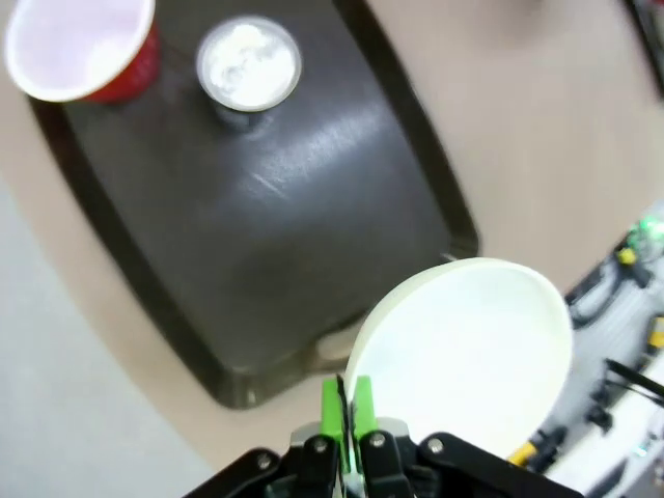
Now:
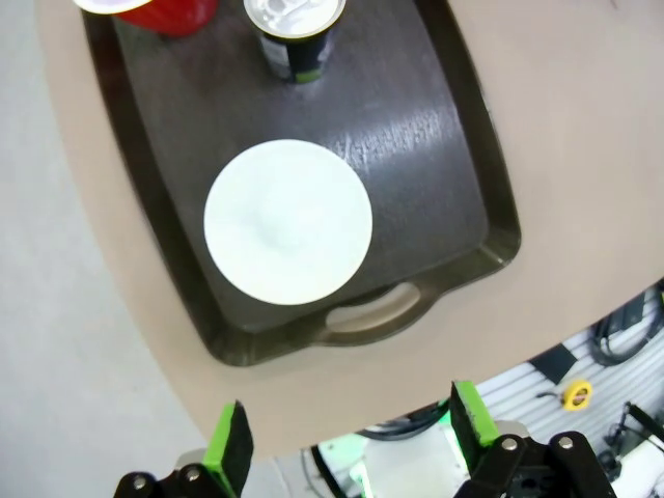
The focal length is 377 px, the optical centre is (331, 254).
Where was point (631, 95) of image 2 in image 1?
[566, 82]
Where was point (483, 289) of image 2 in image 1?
hidden
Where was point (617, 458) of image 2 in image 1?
[606, 410]
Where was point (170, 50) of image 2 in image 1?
[119, 115]
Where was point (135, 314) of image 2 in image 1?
[133, 380]
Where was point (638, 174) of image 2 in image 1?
[582, 155]
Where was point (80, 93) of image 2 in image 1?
[35, 172]
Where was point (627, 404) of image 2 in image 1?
[605, 360]
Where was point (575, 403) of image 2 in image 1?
hidden
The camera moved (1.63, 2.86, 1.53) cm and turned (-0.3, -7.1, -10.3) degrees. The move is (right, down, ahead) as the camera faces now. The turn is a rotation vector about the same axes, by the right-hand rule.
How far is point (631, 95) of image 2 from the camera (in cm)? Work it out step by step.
Same point in image 1: (566, 82)
Lens distortion: too large to triangulate
Depth ≈ 29.9 cm
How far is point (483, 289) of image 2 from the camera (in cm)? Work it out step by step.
Same point in image 1: hidden, so can't triangulate
Depth ≈ 33.5 cm
